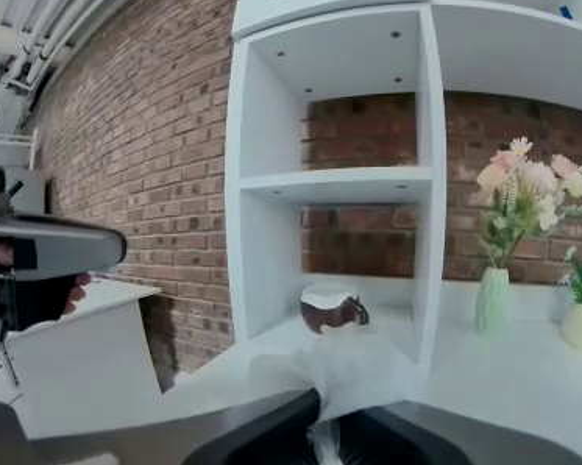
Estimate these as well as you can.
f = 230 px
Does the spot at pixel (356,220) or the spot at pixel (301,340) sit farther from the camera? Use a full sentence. Between the spot at pixel (301,340) and the spot at pixel (356,220), the one that lies farther from the camera is the spot at pixel (356,220).
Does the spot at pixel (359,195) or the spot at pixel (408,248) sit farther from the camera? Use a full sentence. Between the spot at pixel (408,248) and the spot at pixel (359,195), the one that lies farther from the camera is the spot at pixel (408,248).
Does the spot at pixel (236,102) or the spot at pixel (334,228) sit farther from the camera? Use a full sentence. Between the spot at pixel (334,228) and the spot at pixel (236,102), the one that lies farther from the camera is the spot at pixel (334,228).
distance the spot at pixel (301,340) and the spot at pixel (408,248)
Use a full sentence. The vector from the spot at pixel (301,340) to the spot at pixel (408,248) has a length of 351 mm.
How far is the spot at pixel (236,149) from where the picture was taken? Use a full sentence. From the lens, the spot at pixel (236,149) is about 346 mm away.
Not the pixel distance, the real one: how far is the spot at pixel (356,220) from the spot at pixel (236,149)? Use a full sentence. In the real scene, the spot at pixel (356,220) and the spot at pixel (236,149) are separated by 344 mm, point to point.
